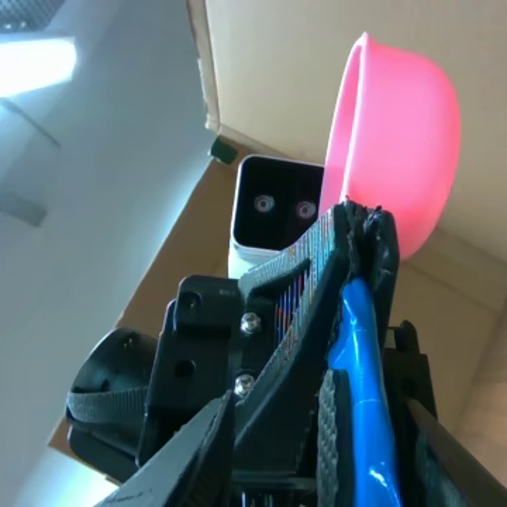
The pink scoop: nearer than 4 centimeters to the end effector's fingertips? -> No.
